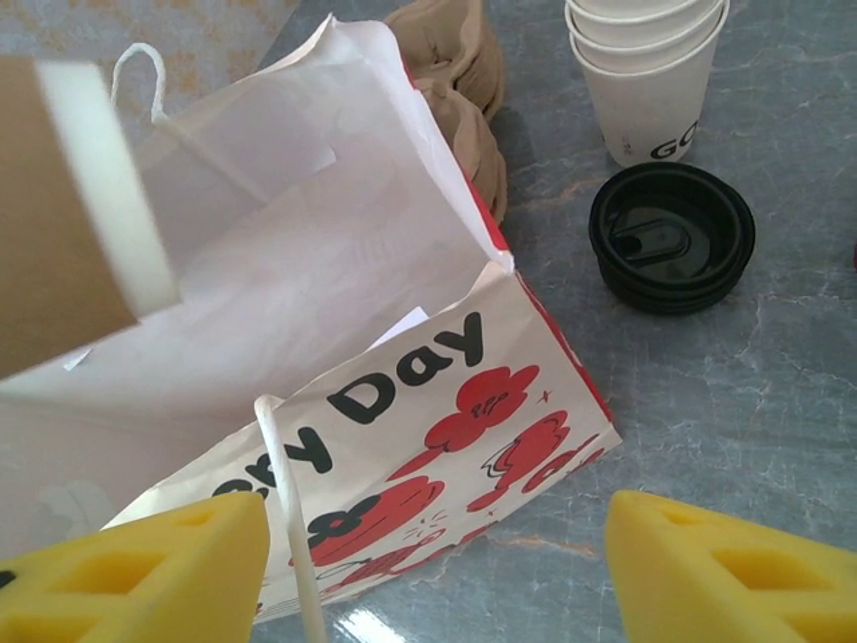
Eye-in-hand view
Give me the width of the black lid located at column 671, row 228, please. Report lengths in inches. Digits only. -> 3.6
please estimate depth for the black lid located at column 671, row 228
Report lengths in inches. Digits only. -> 12.6
